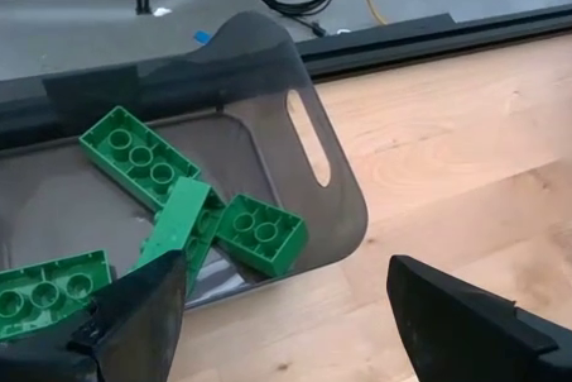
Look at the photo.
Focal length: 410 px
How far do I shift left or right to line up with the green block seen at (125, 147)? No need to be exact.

Estimate: 8 centimetres to the left.

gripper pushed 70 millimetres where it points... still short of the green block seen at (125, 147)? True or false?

true

